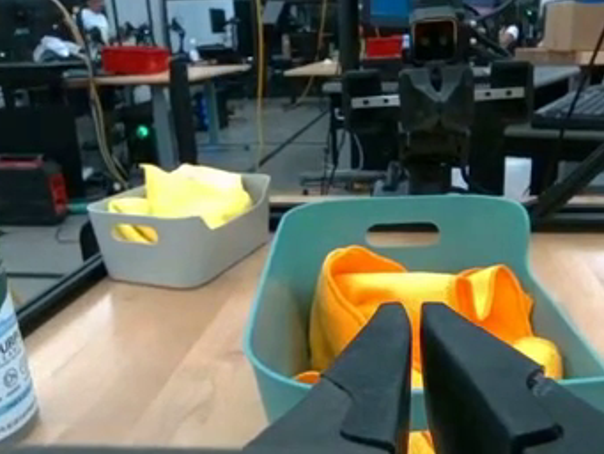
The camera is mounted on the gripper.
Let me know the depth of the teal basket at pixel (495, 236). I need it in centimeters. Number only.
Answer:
44.7
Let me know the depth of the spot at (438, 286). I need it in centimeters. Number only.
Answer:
36.3
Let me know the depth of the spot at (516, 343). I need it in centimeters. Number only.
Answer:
34.3
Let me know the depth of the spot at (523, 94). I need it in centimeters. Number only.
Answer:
55.4
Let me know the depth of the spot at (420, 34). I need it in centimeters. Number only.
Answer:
58.2
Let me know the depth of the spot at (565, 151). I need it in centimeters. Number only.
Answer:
109.6
